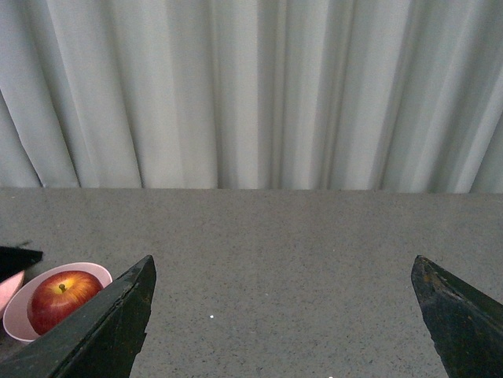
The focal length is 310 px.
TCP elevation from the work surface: 28.6 cm
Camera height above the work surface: 35.6 cm
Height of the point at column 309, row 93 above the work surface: 21.2 cm
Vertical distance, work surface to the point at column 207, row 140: 11.4 cm
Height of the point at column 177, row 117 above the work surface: 17.0 cm
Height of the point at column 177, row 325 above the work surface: 0.0 cm
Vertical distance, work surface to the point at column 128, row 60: 27.3 cm
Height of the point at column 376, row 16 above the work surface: 34.8 cm
